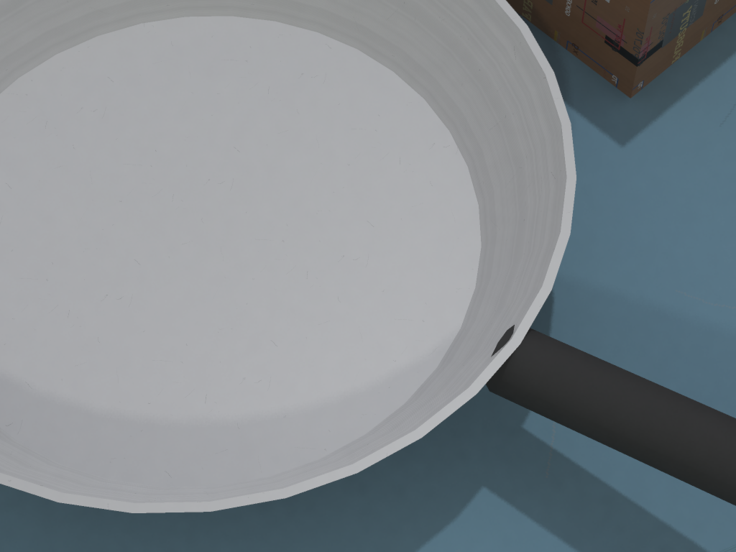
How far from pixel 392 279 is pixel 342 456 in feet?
0.249

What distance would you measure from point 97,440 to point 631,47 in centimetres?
22.1

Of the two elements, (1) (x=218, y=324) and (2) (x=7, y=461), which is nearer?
(2) (x=7, y=461)

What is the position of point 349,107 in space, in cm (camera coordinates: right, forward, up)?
(-0.6, 58.1, 5.8)

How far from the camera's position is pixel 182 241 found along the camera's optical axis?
0.552m

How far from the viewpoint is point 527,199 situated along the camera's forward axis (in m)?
0.532

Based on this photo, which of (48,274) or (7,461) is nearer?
(7,461)

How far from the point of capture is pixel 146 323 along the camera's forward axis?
0.535 m

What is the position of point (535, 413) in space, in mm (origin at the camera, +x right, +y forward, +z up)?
(52, 522, -43)

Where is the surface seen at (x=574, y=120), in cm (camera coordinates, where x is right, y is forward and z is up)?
(7.2, 58.3, 5.4)

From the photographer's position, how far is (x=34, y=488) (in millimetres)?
460

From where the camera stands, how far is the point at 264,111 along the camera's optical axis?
22.86 inches

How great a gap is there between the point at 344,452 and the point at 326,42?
0.554 feet

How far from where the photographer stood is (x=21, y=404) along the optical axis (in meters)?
0.520

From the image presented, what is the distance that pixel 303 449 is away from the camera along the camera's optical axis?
0.511m

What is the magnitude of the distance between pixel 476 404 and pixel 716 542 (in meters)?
0.084

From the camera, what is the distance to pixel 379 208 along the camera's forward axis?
559 mm

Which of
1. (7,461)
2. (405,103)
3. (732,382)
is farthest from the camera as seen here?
(405,103)

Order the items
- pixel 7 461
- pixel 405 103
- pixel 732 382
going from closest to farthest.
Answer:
pixel 7 461 → pixel 732 382 → pixel 405 103

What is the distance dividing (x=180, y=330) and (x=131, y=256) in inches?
1.31

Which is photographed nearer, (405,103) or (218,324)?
(218,324)

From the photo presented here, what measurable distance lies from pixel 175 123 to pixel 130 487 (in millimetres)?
143

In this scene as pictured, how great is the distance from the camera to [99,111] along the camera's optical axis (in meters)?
0.581
